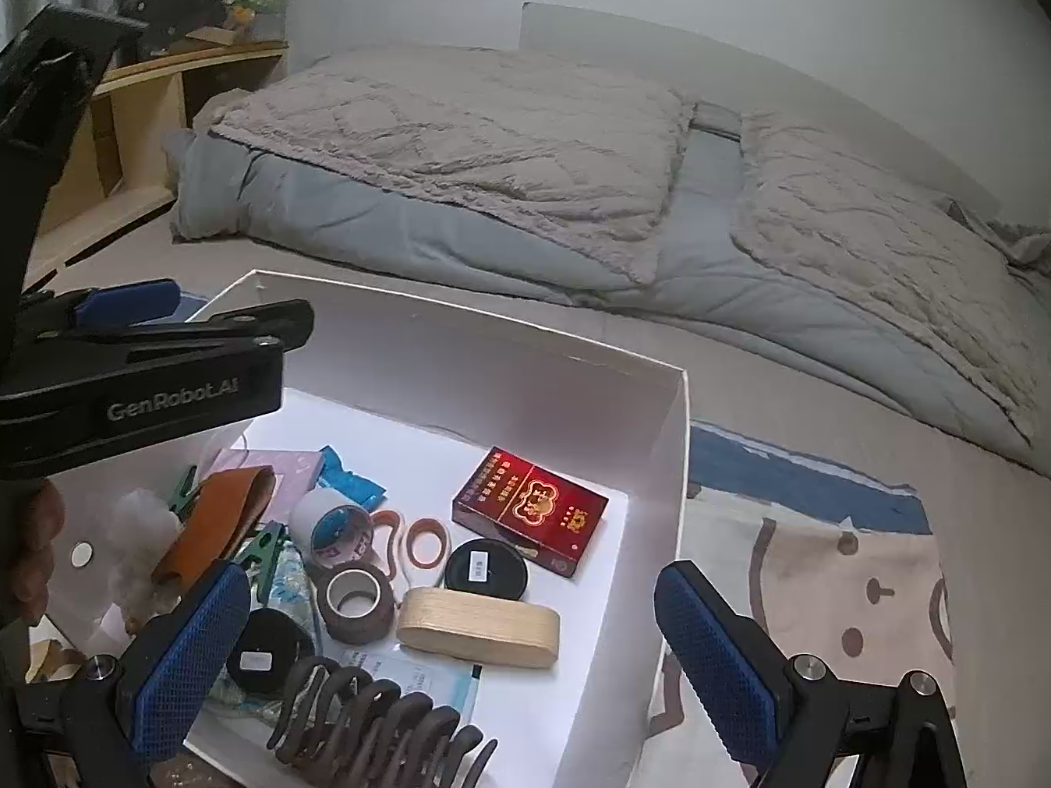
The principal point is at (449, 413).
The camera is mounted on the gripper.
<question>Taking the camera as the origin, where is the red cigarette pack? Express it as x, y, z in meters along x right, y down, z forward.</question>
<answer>[0.037, 0.047, 0.300]</answer>
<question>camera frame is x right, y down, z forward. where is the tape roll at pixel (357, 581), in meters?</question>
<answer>[-0.053, 0.085, 0.251]</answer>
